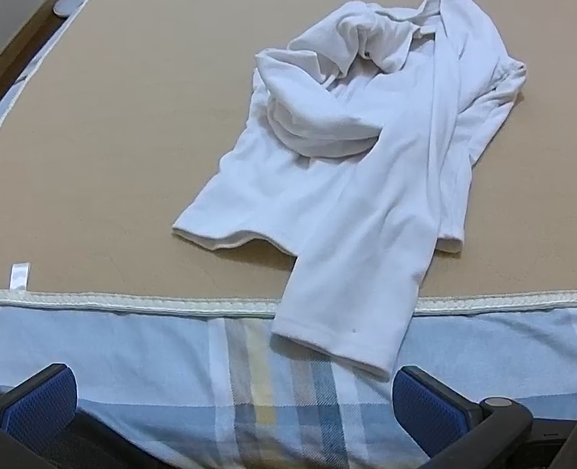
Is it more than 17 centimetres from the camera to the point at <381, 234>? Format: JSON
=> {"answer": true}
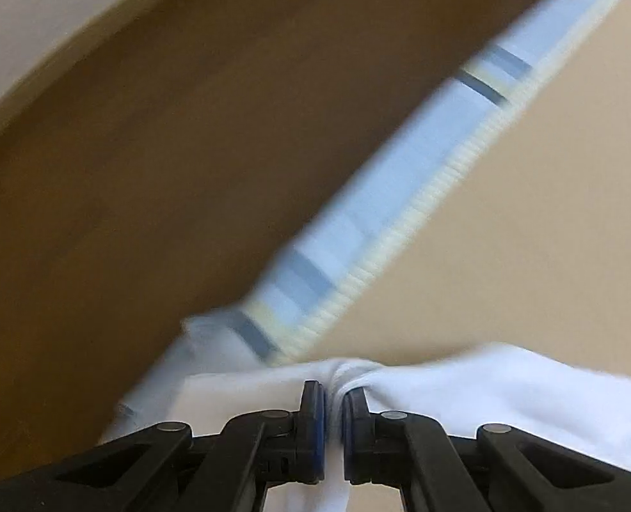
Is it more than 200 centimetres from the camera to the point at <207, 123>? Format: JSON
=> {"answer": false}
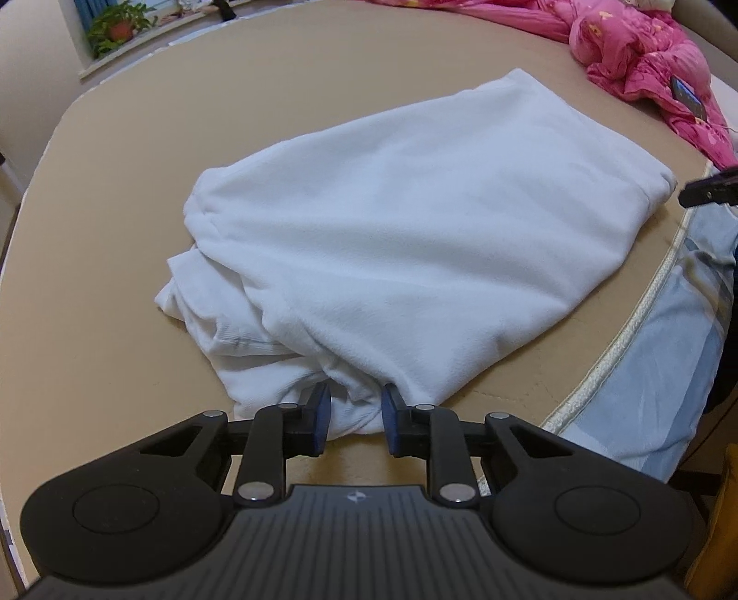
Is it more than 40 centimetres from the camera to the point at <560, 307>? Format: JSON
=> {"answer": false}
